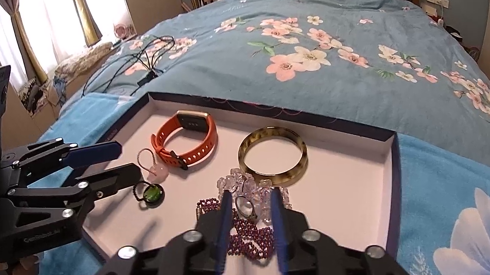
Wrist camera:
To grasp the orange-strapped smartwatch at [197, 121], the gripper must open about 6.5 centimetres.
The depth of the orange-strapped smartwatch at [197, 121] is 22.2 centimetres.
